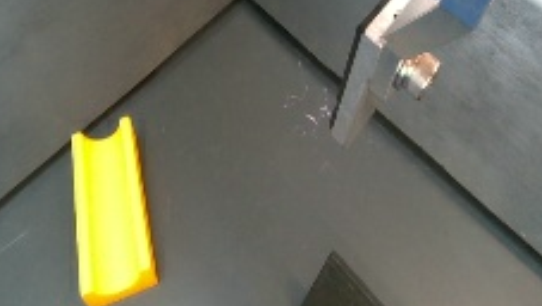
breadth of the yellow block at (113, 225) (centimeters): 5.1
